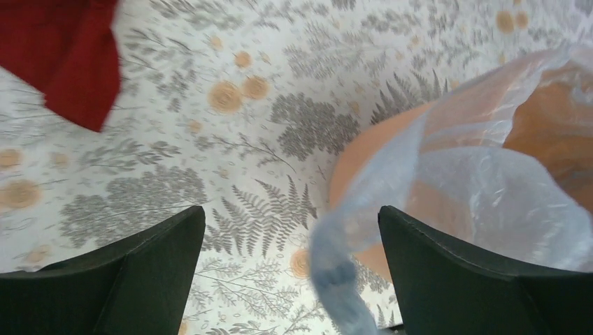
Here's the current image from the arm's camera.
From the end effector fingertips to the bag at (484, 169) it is 0.120 m.
